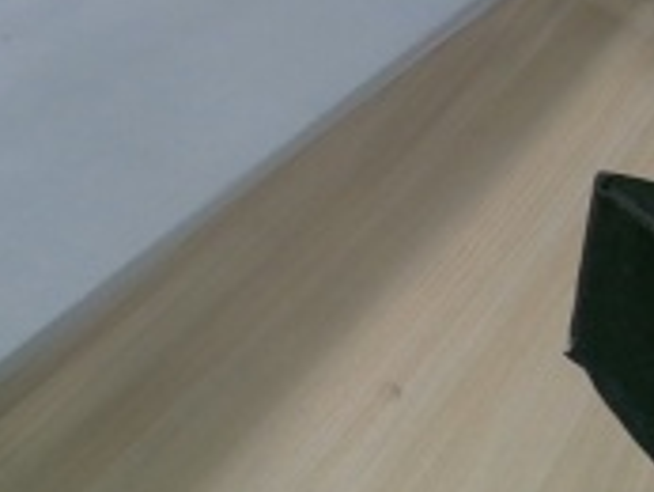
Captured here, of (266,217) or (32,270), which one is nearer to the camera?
(32,270)

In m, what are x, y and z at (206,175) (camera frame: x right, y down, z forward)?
(-0.038, -0.022, 0.249)

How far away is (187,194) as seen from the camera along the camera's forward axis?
242 millimetres

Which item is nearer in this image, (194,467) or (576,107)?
(194,467)

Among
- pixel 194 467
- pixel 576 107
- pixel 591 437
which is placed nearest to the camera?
pixel 194 467

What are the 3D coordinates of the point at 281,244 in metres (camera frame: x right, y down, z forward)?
(-0.015, -0.001, 0.259)

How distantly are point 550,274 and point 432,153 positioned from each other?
0.060m

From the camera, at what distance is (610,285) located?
0.096 metres

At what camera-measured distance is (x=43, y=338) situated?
20.0 centimetres

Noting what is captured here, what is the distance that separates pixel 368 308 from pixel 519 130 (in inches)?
4.73

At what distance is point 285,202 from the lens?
10.70 inches

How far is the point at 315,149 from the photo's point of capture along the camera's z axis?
0.293 meters

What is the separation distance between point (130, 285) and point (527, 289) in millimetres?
126

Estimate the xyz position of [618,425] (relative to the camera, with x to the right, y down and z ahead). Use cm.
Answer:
(7.8, 4.9, 24.8)

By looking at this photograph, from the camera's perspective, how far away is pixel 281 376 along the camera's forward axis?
0.744 feet

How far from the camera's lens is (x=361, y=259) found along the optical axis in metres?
0.264

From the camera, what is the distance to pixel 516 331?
0.262m

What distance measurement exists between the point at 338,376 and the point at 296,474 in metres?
0.032

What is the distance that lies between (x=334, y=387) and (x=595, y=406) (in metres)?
0.076

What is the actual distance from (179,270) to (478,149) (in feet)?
0.433

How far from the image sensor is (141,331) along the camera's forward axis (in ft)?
0.733

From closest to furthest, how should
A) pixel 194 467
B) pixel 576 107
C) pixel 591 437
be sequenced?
pixel 194 467 < pixel 591 437 < pixel 576 107

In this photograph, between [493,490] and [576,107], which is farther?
[576,107]
